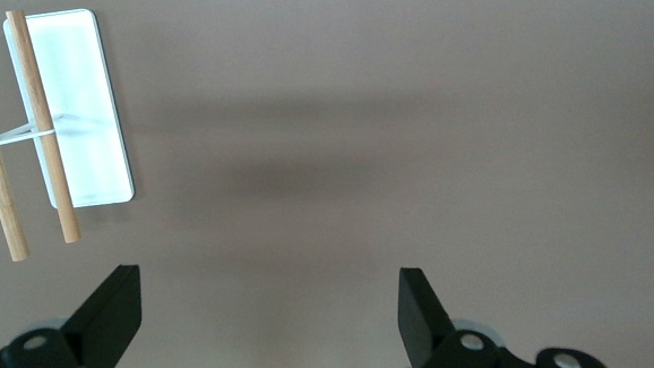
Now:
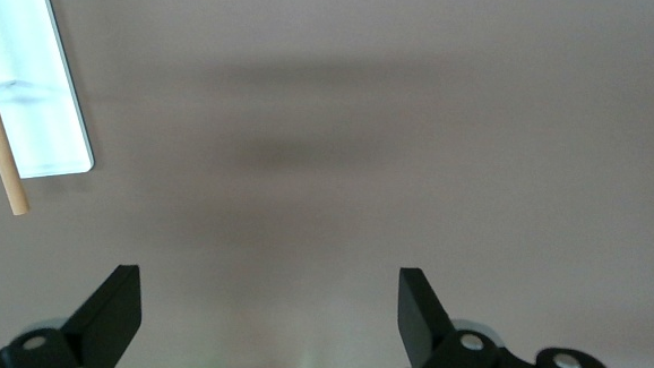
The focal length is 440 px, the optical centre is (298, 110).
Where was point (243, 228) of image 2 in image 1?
[278, 255]
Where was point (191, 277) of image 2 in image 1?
[225, 306]
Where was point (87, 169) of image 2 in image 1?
[128, 198]
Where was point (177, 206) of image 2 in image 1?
[213, 234]
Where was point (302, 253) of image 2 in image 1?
[335, 279]
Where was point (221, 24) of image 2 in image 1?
[261, 59]
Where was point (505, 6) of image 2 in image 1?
[524, 40]
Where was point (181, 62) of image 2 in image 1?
[222, 95]
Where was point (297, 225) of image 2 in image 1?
[330, 252]
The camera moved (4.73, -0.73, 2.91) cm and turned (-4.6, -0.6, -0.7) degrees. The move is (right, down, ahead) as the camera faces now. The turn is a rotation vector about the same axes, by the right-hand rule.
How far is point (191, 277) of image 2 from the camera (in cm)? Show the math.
In image 1: (225, 306)
Lens distortion: small
Without the rotation = (225, 306) rotated by (4.6, 0.6, 0.7) degrees = (230, 264)
Disparity in x = 230 − 191 = 39 px
Pixels from centre = 230 − 298 = -68 px
Depth = (focal length × move right − pixels from centre × move ahead) / disparity = (440 × 4.73 − (-68) × 2.91) / 39 = (2081.2 − (-197.88)) / 39 = 2279.08 / 39 = 58.4 cm
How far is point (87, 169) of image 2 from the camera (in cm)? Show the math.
In image 1: (128, 198)
Lens distortion: small
Without the rotation = (128, 198) rotated by (4.6, 0.6, 0.7) degrees = (135, 159)
Disparity in x = 135 − 87 = 48 px
Pixels from centre = 135 − 298 = -163 px
Depth = (focal length × move right − pixels from centre × move ahead) / disparity = (440 × 4.73 − (-163) × 2.91) / 48 = (2081.2 − (-474.33)) / 48 = 2555.53 / 48 = 53.2 cm
